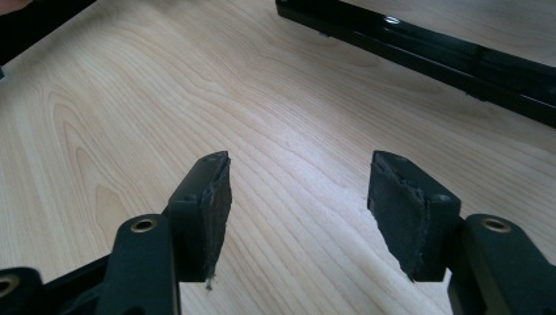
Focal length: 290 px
A straight line from the surface at (391, 63) to the surface at (539, 15) would be 103 mm long.
From the lens, the surface at (88, 213) is about 219 mm away.
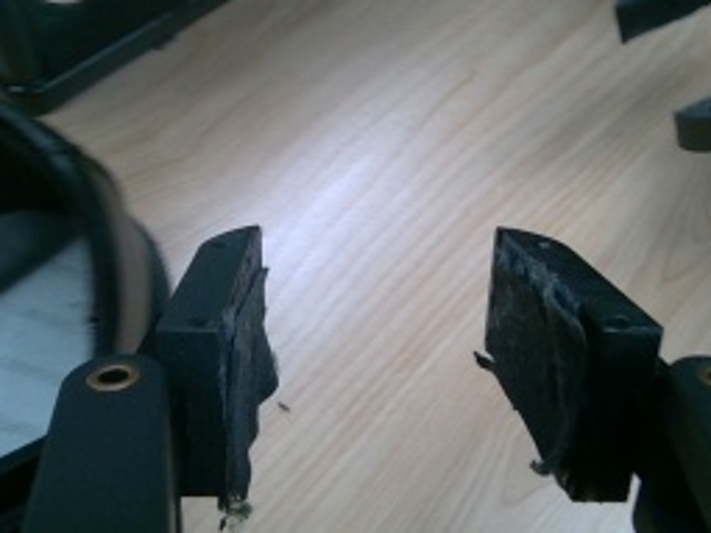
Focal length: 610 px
A straight line from the surface at (455, 224) to the surface at (255, 216) would be 85 mm long.
From the lens, the surface at (455, 224) is about 260 mm away.
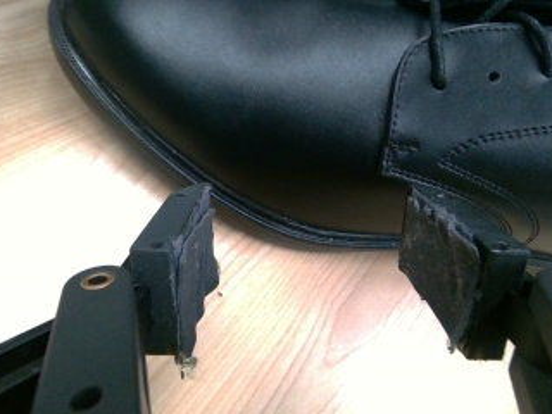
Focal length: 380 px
A straight line from the surface at (489, 116) to the surface at (171, 87) would be 114 mm long.
From the lens, the surface at (138, 95) is about 142 mm away.
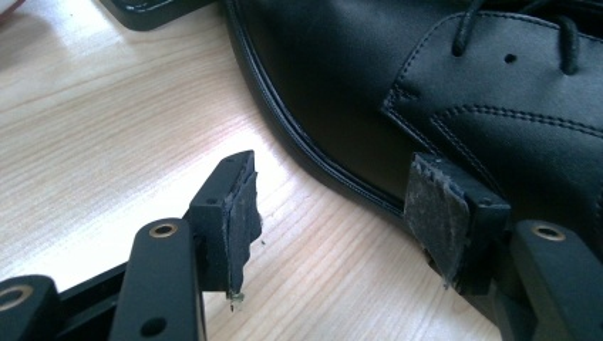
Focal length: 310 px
A straight line from the surface at (154, 172) to the surface at (56, 154) would be 43 mm long.
From the lens, the surface at (485, 195) is about 73 mm away.
